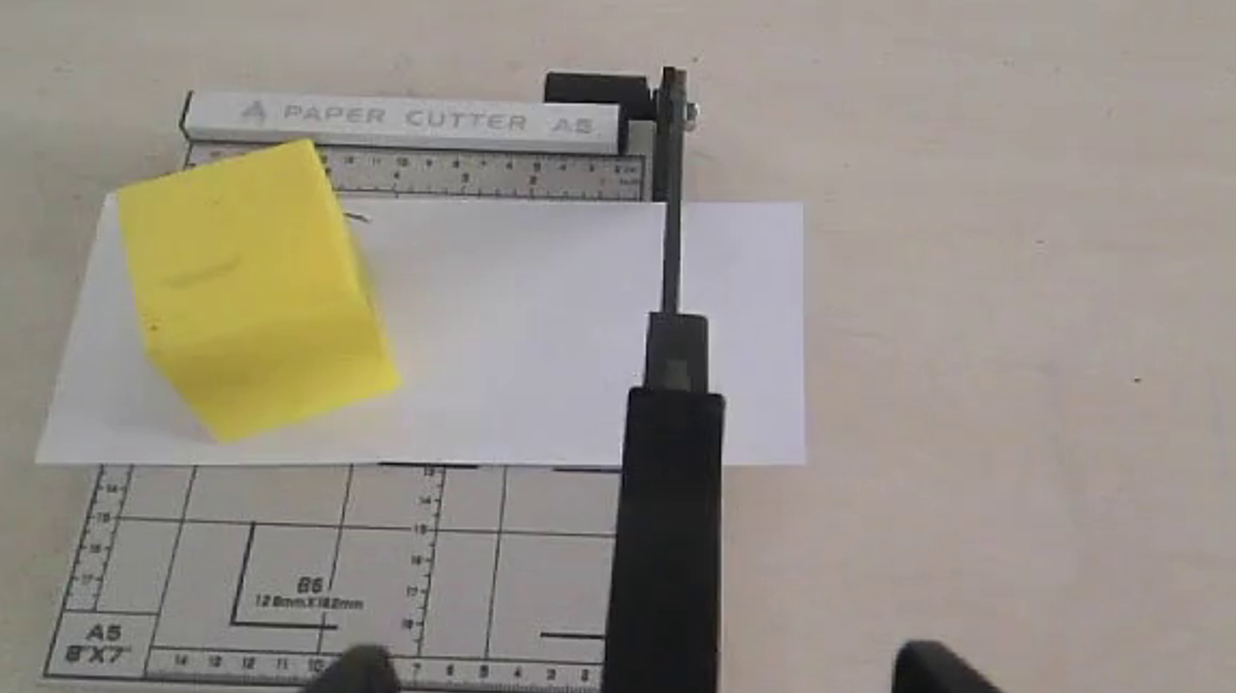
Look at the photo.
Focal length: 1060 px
Teleop here, how wide is the cube so I can set the jaws (mm)? Digits only.
Answer: 63
How far would I have to move to get from the cube @ (257, 313) to the paper @ (515, 302) in a straight line (mm)? Digits only.
Answer: 95
depth check: the cube vs the paper @ (515, 302), which is farther
Answer: paper
